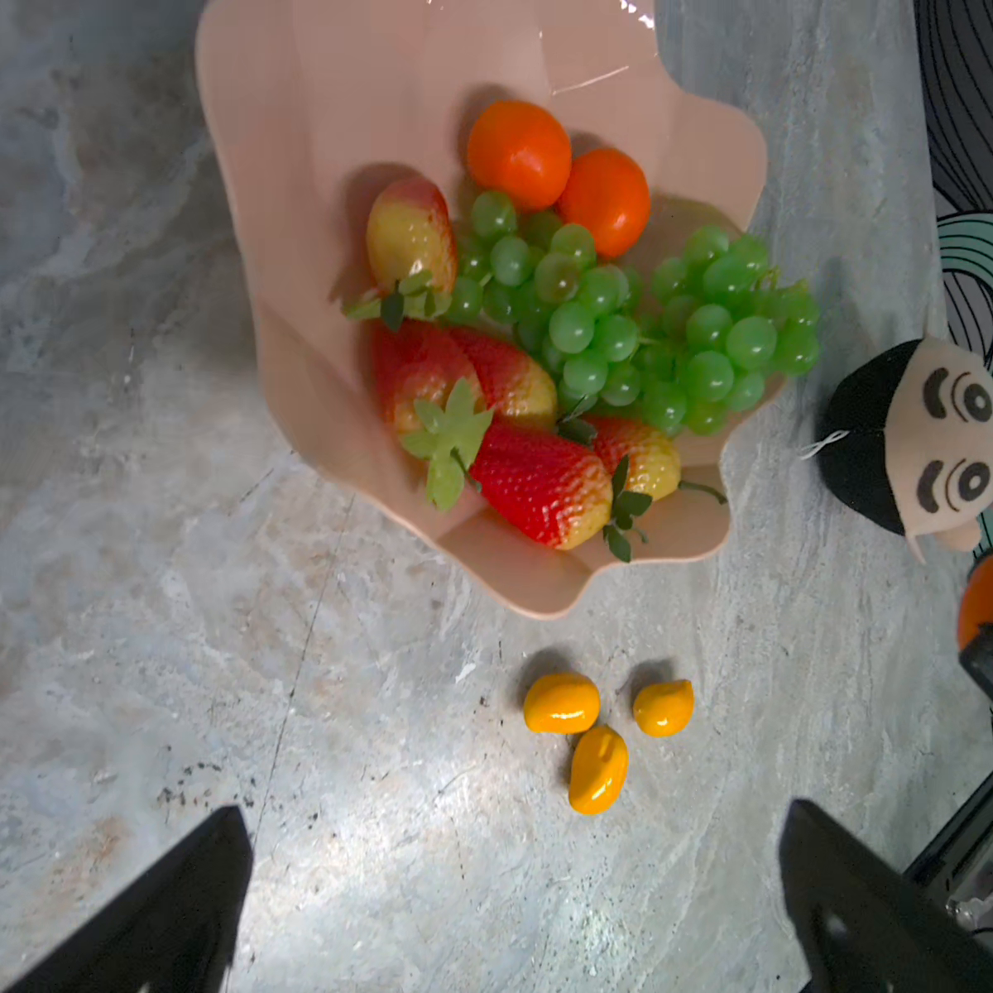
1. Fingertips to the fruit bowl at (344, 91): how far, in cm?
Around 22.1 cm
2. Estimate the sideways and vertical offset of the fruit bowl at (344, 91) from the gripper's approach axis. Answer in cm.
Left: 6.1 cm; up: 12.2 cm
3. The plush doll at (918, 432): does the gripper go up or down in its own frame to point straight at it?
Down
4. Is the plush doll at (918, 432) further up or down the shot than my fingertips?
Up
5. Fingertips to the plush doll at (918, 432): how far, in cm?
Around 35.1 cm
